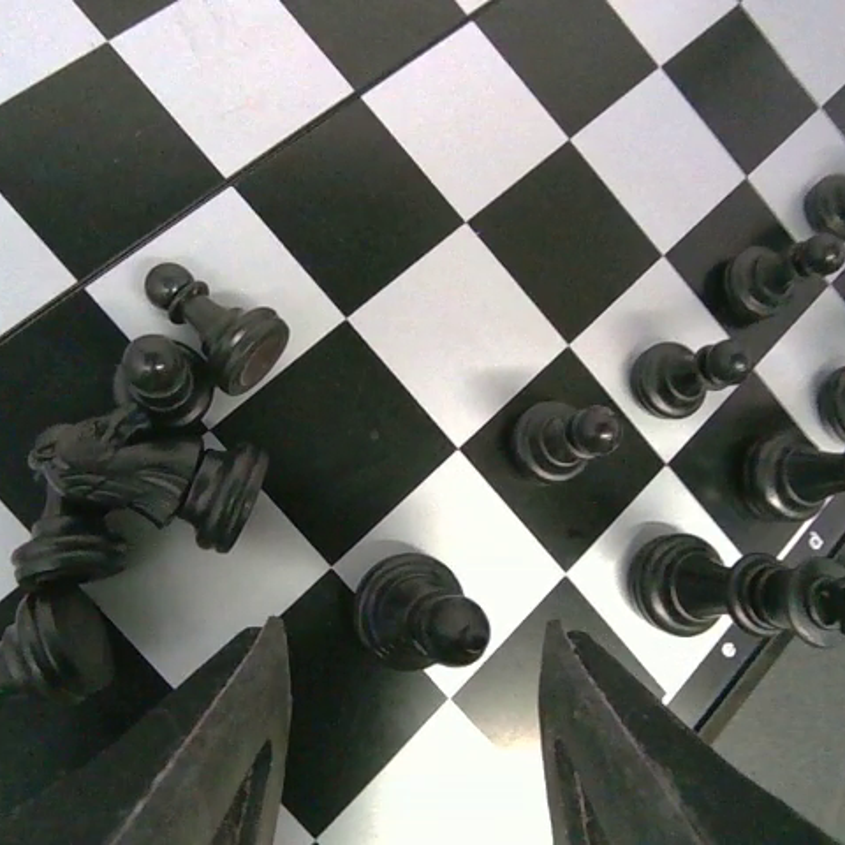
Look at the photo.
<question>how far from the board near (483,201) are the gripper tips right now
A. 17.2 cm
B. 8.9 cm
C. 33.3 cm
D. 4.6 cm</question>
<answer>B.</answer>
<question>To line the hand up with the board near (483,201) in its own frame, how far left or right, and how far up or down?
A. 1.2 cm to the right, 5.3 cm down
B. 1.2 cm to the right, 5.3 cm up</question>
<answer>B.</answer>
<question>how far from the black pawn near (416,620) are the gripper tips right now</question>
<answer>0.7 cm.</answer>
